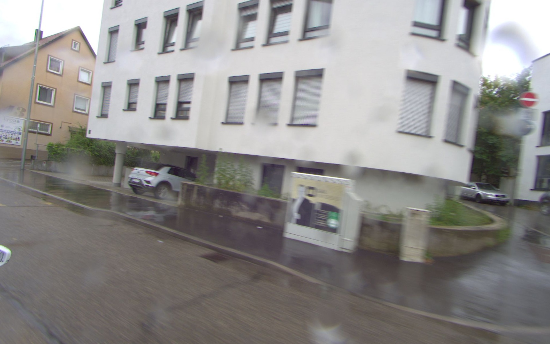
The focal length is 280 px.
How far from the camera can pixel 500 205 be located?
19.1 metres

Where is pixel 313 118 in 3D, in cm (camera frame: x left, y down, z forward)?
(-124, -194, 926)

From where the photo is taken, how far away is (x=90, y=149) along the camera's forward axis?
71.8ft

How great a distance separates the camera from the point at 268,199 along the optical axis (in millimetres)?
7977

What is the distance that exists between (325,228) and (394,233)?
1496 millimetres

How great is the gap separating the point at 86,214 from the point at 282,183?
6.10 meters

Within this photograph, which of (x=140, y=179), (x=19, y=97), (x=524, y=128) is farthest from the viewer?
(x=19, y=97)

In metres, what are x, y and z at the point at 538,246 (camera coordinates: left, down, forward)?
(-6.60, 1.63, 7.12)

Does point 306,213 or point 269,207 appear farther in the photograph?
point 269,207

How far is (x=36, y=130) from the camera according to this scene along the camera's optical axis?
25.1 metres

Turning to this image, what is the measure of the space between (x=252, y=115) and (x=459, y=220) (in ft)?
23.5

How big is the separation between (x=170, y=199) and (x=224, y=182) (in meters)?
3.63

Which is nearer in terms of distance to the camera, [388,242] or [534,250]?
[388,242]

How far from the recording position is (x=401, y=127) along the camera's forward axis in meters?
8.41

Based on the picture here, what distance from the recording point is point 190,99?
11.5 meters

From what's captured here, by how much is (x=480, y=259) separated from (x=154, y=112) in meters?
12.8

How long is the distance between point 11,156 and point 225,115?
23.9m

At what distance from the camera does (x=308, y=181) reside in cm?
677

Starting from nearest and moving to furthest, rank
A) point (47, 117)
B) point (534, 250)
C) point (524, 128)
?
point (534, 250) → point (524, 128) → point (47, 117)

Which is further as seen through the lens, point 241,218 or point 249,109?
point 249,109

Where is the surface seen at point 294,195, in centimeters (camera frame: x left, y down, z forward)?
(-44, 37, 694)

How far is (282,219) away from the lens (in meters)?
7.67

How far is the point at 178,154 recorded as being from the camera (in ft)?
58.6
